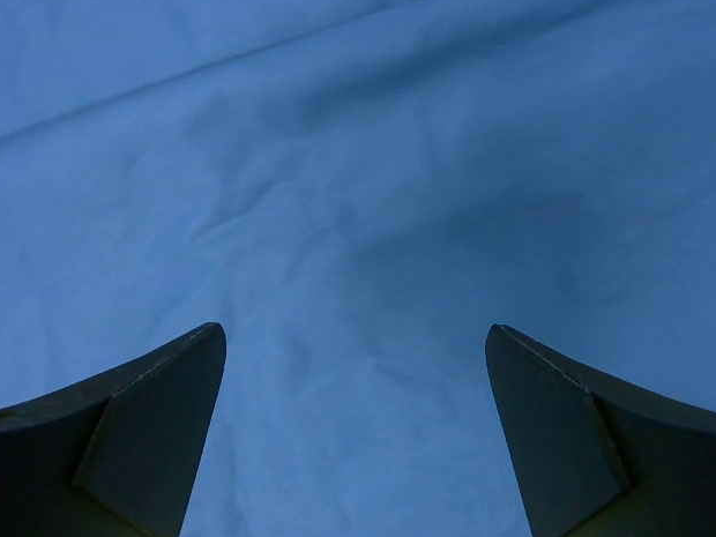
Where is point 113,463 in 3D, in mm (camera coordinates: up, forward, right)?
(-36, 83, -45)

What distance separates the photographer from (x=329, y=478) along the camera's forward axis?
0.26 m

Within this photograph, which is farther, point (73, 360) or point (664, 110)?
point (73, 360)

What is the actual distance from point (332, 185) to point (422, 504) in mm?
188

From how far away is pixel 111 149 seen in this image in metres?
0.23

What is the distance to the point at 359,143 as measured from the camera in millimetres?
221

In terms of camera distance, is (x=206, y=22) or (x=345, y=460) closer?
(x=206, y=22)

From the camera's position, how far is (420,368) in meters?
0.24

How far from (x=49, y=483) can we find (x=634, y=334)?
0.25 meters

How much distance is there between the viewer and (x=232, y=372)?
25.3 cm

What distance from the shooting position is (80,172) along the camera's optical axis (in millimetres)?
236

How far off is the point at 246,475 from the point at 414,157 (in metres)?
0.20

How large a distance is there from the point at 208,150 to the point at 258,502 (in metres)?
0.20

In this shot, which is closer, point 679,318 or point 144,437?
point 144,437

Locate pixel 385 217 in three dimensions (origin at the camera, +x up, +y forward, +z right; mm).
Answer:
(25, 228, 14)

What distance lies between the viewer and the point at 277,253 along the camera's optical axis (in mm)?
236

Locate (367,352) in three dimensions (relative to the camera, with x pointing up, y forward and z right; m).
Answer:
(-0.045, 0.244, 0.005)

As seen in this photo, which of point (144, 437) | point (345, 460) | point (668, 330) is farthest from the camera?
point (345, 460)

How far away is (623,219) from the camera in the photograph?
218 millimetres

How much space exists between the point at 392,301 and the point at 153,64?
0.17 metres

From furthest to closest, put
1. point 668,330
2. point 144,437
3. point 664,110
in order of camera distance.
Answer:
point 668,330
point 664,110
point 144,437

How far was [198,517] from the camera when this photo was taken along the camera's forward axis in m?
0.28

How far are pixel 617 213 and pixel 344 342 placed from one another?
0.492 feet
